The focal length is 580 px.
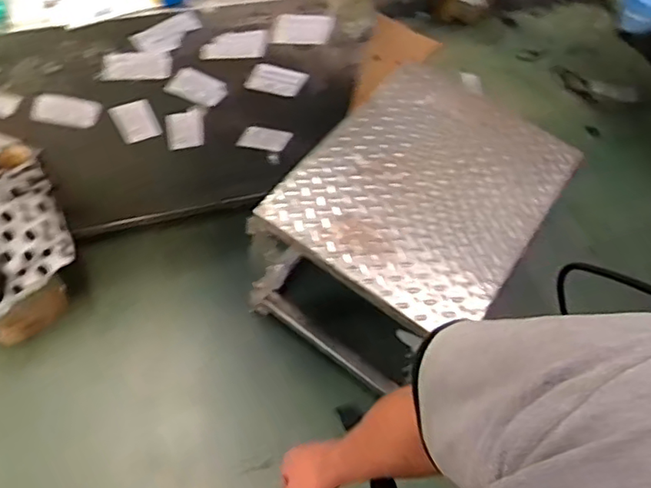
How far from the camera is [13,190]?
1288 mm

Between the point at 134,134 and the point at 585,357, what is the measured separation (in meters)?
1.27

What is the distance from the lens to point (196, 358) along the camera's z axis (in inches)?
67.28

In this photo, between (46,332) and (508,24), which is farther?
(508,24)

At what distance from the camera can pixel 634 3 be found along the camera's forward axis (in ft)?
7.05

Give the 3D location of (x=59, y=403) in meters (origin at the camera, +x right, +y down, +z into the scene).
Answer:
(-0.740, 0.442, 1.574)

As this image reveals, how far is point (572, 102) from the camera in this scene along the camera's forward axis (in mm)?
2504

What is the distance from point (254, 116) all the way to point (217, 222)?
1.149 ft

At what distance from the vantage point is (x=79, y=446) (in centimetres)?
155.9

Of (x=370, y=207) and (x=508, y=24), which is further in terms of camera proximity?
(x=508, y=24)

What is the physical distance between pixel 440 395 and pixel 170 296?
145.0 cm

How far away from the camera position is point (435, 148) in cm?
146.1

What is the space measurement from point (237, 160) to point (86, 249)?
1.767 ft

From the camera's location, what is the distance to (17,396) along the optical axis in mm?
1530

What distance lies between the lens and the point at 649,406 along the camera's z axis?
0.713 feet

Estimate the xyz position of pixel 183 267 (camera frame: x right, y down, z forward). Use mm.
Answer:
(-440, 71, 1757)

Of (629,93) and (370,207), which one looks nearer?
(370,207)

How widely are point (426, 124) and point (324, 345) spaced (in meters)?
0.65

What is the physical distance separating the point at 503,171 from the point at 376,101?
1.194ft

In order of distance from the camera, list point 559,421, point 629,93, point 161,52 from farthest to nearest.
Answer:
point 629,93, point 161,52, point 559,421

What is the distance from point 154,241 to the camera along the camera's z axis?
174.8 cm

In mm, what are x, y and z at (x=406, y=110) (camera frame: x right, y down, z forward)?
(206, -344, 1479)

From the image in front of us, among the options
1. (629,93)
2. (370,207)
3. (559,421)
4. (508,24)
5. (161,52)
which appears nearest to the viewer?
(559,421)
